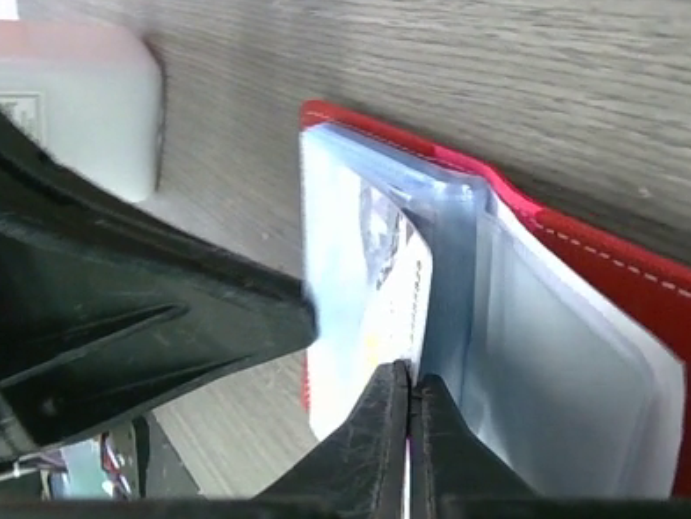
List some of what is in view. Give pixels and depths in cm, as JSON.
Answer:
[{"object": "sleeve", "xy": [561, 373], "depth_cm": 12.0}]

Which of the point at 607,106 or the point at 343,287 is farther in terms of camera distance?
the point at 343,287

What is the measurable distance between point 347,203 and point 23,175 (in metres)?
0.081

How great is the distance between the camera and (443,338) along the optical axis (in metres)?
0.143

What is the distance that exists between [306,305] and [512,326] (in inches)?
2.93

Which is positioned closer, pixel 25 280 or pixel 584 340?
pixel 584 340

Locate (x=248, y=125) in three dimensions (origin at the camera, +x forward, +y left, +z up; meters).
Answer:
(0.251, 0.033, 0.047)

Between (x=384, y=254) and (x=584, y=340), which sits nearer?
(x=584, y=340)

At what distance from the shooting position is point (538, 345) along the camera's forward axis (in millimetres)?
126

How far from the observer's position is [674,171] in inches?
4.25

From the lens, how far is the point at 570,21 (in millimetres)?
123

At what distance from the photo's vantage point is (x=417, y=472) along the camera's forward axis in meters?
0.088

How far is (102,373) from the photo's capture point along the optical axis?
0.628 ft

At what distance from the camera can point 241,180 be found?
10.36 inches

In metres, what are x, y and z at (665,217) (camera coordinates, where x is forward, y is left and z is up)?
(0.110, -0.053, 0.007)

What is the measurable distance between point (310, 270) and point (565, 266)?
0.288ft

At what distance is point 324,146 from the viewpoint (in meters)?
0.174

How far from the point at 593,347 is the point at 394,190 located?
5.5cm
